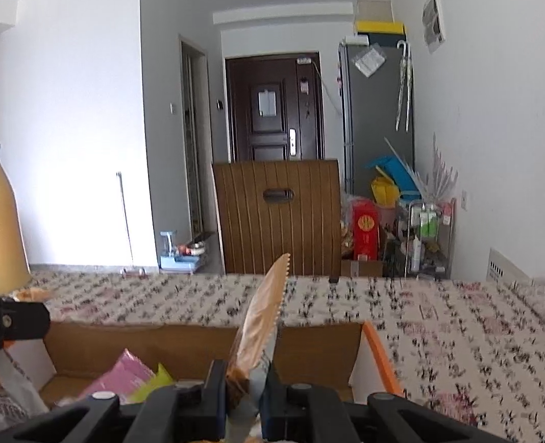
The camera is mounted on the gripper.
Need depth of pixel (236, 41) from the camera.
[A] 8.98 metres
[B] 4.40 metres

B

How far away from the viewer does pixel (164, 68) sit?
[A] 8.44 metres
[B] 4.97 metres
[C] 2.93 metres
[D] 14.33 metres

C

Next, the distance between pixel (396, 345) and pixel (176, 50).
[A] 3.39 metres
[B] 6.66 metres
[C] 0.88 metres
[D] 1.72 metres

A

What's the camera depth reading for pixel (197, 15)?
[A] 3.65 metres
[B] 1.97 metres

A

What is the depth value of pixel (176, 50)?
[A] 10.63 metres
[B] 1.71 metres
[C] 3.14 metres
[D] 5.78 metres

C

Do you think pixel (130, 353) or pixel (468, 10) is closer to the camera?
[A] pixel (468, 10)
[B] pixel (130, 353)

B

Checking: how far is pixel (396, 345) from my camera right now?
[A] 0.39 metres
[B] 1.61 metres
[C] 0.79 metres
[D] 0.19 metres

A

